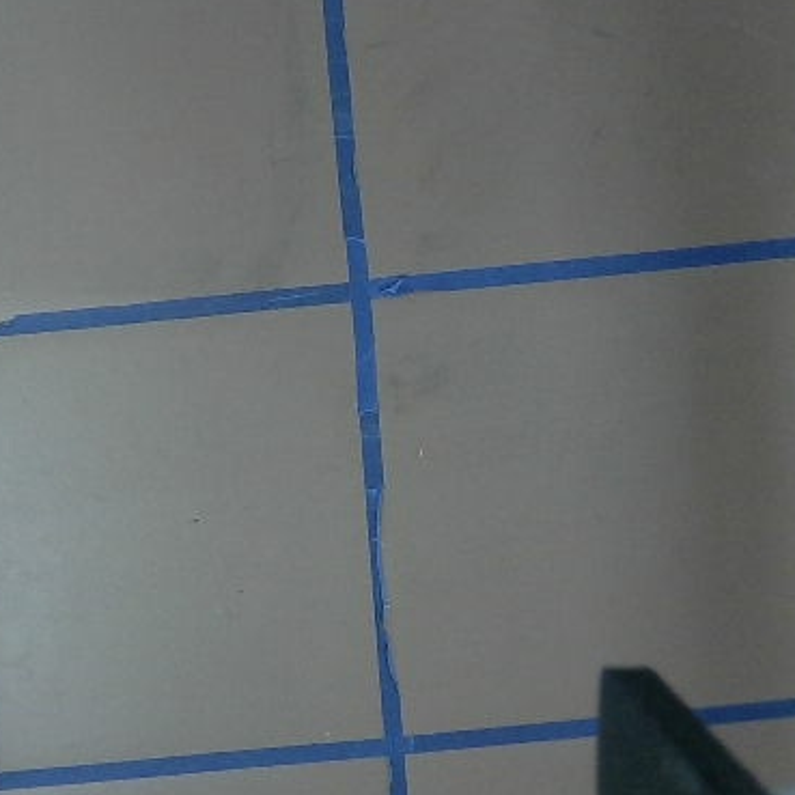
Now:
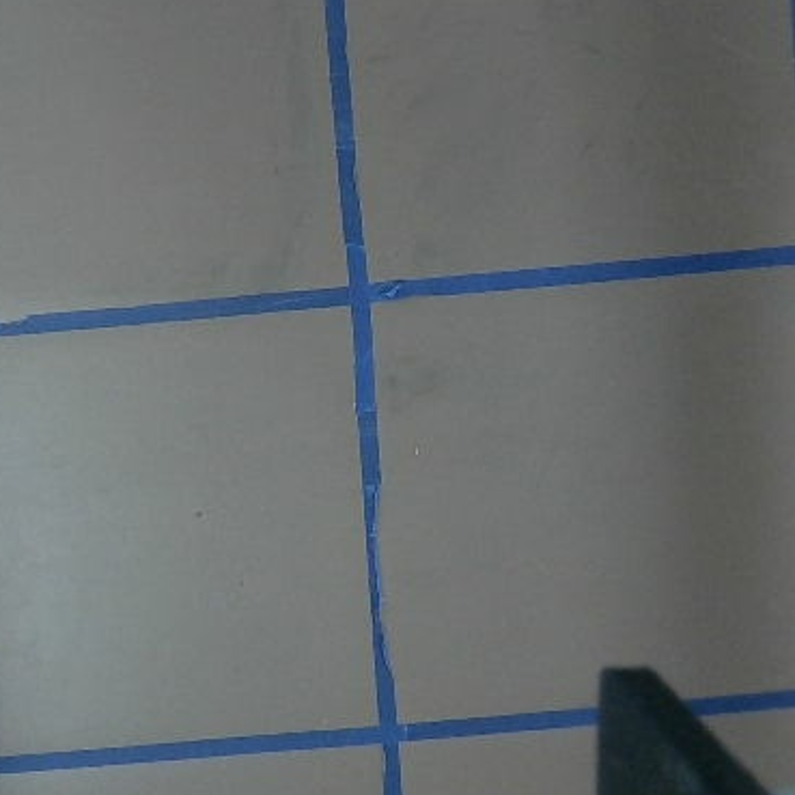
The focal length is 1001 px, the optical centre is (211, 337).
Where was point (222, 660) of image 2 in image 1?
[221, 671]
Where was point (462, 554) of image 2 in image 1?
[468, 559]
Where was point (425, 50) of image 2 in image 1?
[427, 36]
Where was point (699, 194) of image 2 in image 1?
[712, 184]
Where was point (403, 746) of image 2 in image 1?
[410, 758]
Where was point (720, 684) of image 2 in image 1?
[737, 691]
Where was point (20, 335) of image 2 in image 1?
[8, 335]
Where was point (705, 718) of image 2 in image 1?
[720, 726]
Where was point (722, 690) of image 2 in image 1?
[740, 698]
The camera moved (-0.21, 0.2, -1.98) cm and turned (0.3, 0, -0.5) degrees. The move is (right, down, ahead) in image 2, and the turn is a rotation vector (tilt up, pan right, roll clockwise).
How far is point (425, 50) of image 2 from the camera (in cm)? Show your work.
In image 1: (427, 36)
Lens distortion: small
Without the rotation = (427, 36) rotated by (-0.3, 0, 0.5) degrees = (429, 44)
Shift in y = 44 - 50 = -6 px, too small to triangulate
Depth ≈ 50.9 cm
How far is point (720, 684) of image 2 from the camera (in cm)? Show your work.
In image 1: (737, 691)
Lens distortion: small
Without the rotation = (737, 691) rotated by (-0.3, 0, 0.5) degrees = (735, 701)
Shift in y = 701 - 684 = 17 px
Pixels from centre = 701 - 337 = 364 px
Depth = (focal length × move down - pixels from centre × move ahead) / shift = (1001 × 0.2 - 364 × (-1.98)) / 17 = (200.2 - (-720.72)) / 17 = 920.92 / 17 = 54.2 cm
